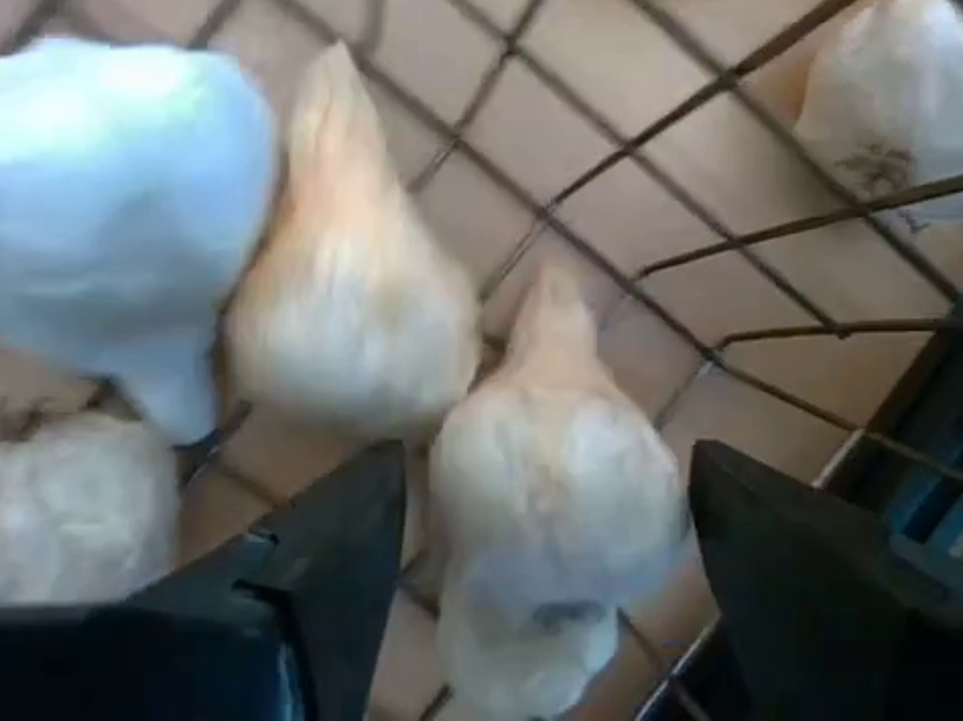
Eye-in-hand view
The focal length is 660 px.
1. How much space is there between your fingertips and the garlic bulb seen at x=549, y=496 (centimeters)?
approximately 2.0 centimeters
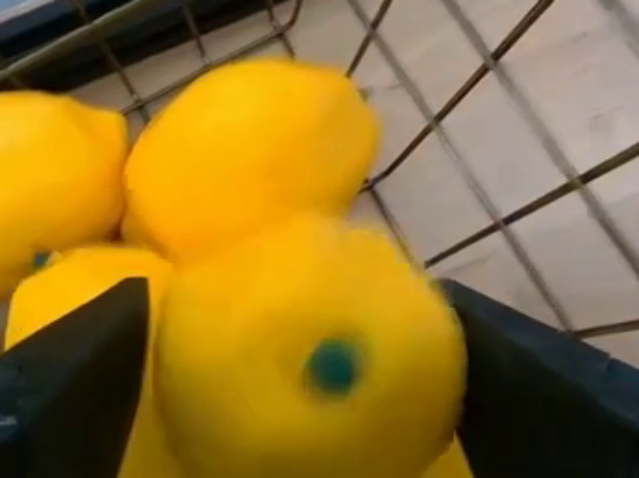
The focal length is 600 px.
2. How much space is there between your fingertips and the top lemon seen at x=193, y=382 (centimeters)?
approximately 3.2 centimeters
